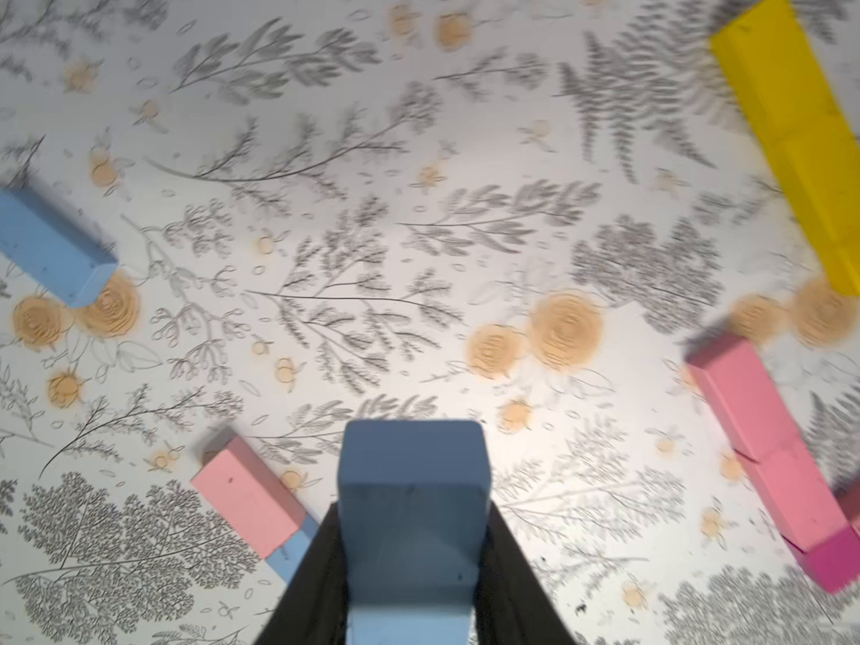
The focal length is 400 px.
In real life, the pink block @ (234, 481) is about 2.4 inches long.
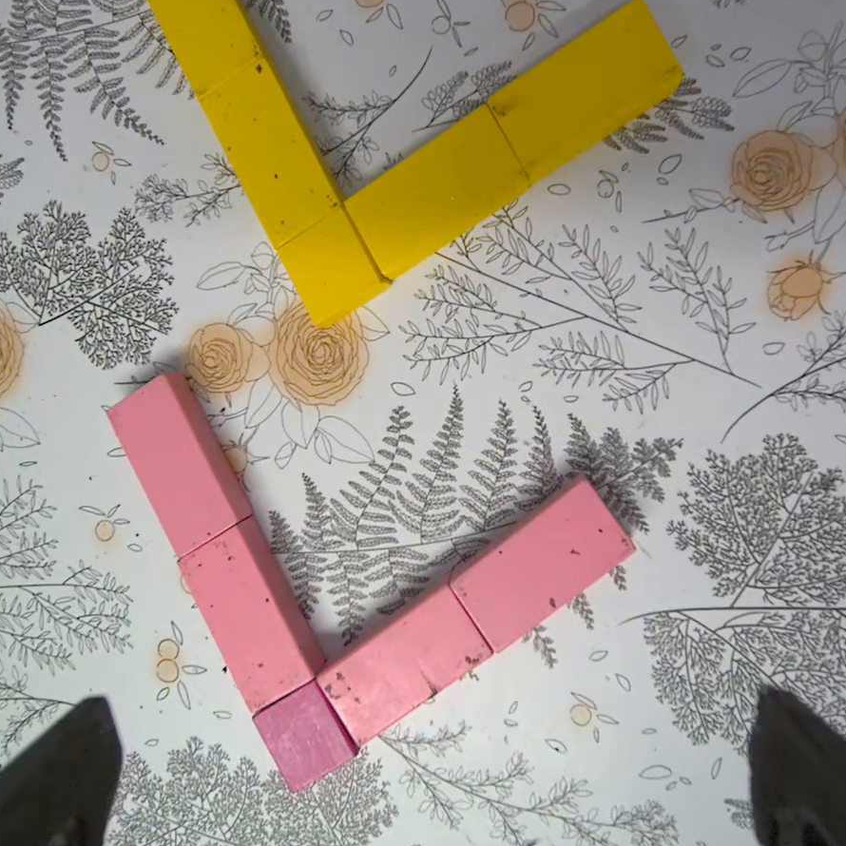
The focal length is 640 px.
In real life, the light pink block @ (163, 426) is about 2.4 inches long.
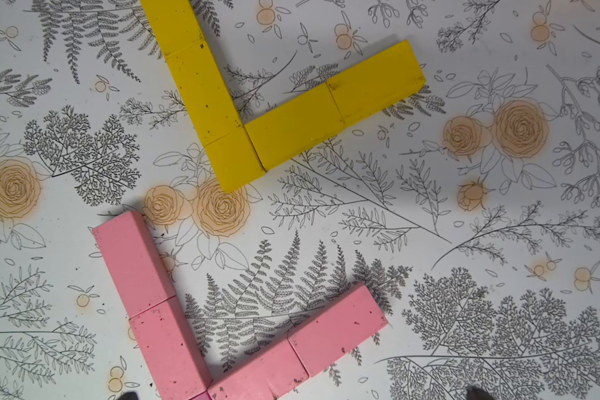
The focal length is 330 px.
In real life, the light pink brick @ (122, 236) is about 2.4 inches long.
